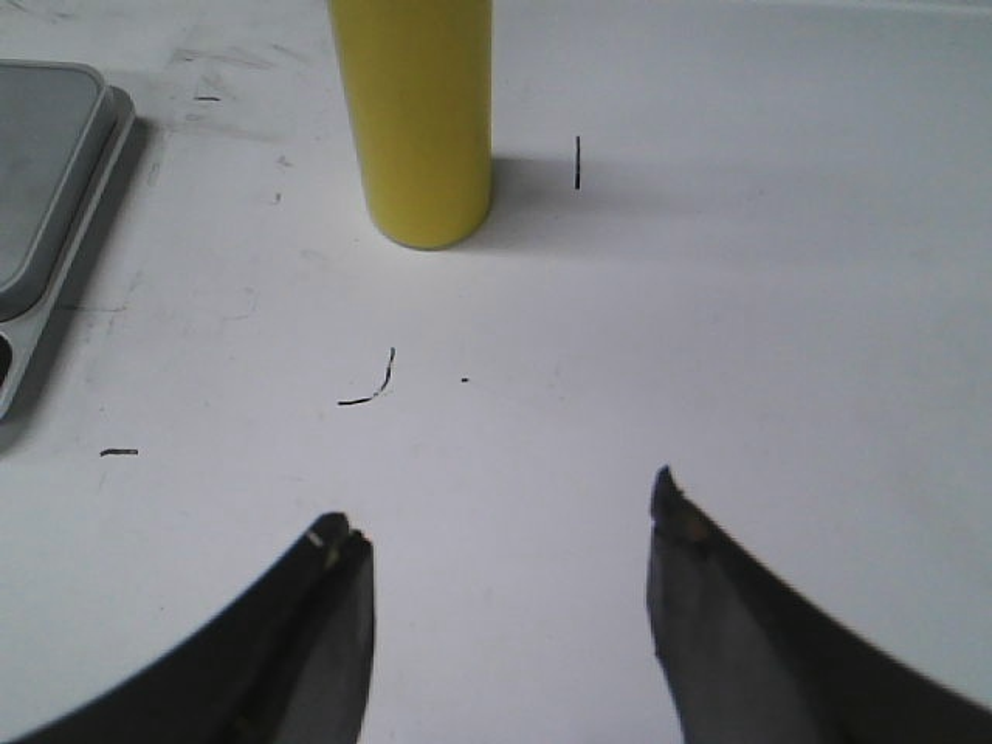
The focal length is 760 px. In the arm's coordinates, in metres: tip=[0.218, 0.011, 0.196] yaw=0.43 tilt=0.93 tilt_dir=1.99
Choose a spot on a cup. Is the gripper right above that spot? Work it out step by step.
Cup: pixel (414, 58)
Going straight down, the gripper lands at: (507, 724)
Gap right in the image: about -0.030 m
Gap up in the image: about 0.204 m
Image right, in the arm's axes = (cos(yaw), sin(yaw)) = (cos(0.43), sin(0.43)) = (0.909, 0.417)
Image up, in the arm's axes = (-sin(yaw), cos(yaw)) = (-0.417, 0.909)
Move = gap right * image right + gap up * image up = -0.030 * (0.909, 0.417) + 0.204 * (-0.417, 0.909) = (-0.112, 0.173) m
Target = tip + move = (0.218, 0.011) + (-0.112, 0.173) = (0.106, 0.184) m
Distance to move = sqrt((-0.112)^2 + 0.173^2) = 0.206 m
Lined up (within 0.02 m)? 0.206 >= 0.02, so no
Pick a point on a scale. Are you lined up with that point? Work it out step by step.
Scale: pixel (67, 123)
Going straight down, the gripper lands at: (507, 724)
Gap right in the image: about -0.206 m
Gap up in the image: about 0.257 m
Image right, in the arm's axes = (cos(yaw), sin(yaw)) = (cos(0.43), sin(0.43)) = (0.909, 0.417)
Image up, in the arm's axes = (-sin(yaw), cos(yaw)) = (-0.417, 0.909)
Move = gap right * image right + gap up * image up = -0.206 * (0.909, 0.417) + 0.257 * (-0.417, 0.909) = (-0.294, 0.148) m
Target = tip + move = (0.218, 0.011) + (-0.294, 0.148) = (-0.076, 0.159) m
Distance to move = sqrt((-0.294)^2 + 0.148^2) = 0.329 m
Lined up (within 0.02 m)? 0.329 >= 0.02, so no
